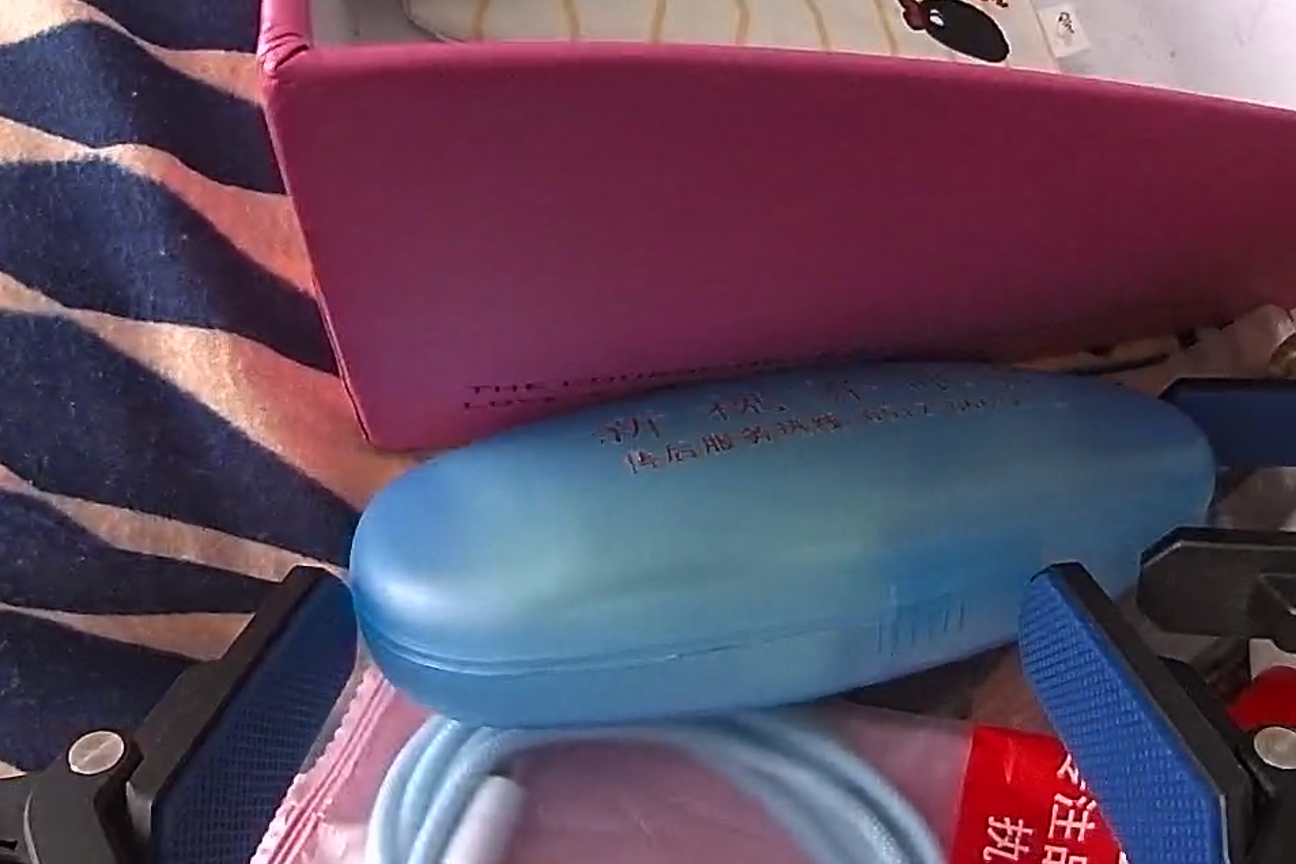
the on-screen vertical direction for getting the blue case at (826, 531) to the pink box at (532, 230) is up
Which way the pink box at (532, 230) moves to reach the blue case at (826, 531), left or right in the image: right.
